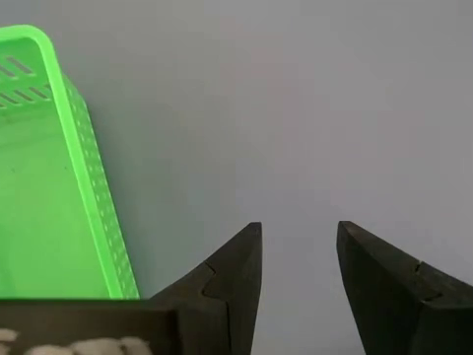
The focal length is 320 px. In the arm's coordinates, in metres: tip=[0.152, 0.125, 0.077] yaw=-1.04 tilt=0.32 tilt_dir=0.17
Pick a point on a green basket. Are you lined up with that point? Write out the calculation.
Green basket: at (37, 245)
Where the gripper would land: (272, 204)
Gap right in the image ≈ -0.120 m
Gap up in the image ≈ -0.017 m
Image right, in the arm's axes = (cos(yaw), sin(yaw)) = (cos(-1.04), sin(-1.04)) = (0.506, -0.862)
Image up, in the arm's axes = (-sin(yaw), cos(yaw)) = (0.862, 0.506)
Move = gap right × image right + gap up × image up = -0.120 × (0.506, -0.862) + (-0.017) × (0.862, 0.506) = (-0.075, 0.095) m
Target = tip + move = (0.152, 0.125) + (-0.075, 0.095) = (0.077, 0.220) m
Distance to move = √((-0.075)² + 0.095²) = 0.121 m
Lined up (within 0.02 m)? 0.121 ≥ 0.02, so no
